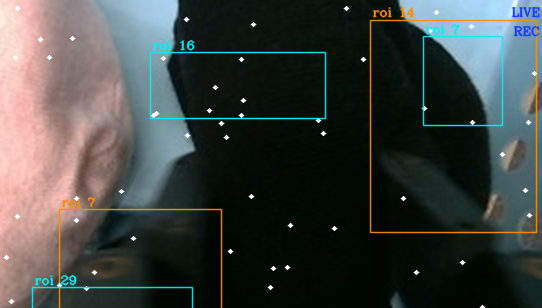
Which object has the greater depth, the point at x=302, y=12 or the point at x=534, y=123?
The point at x=534, y=123.
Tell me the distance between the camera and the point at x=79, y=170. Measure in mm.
101mm.
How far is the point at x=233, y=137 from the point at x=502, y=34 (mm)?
95mm.
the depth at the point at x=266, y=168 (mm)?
88mm.
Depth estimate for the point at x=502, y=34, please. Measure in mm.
141mm.
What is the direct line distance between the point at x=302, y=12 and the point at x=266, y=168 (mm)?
29mm.
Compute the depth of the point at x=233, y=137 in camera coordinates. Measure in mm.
88mm.
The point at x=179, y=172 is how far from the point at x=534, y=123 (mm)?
88mm.
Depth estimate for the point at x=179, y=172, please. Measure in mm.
92mm.
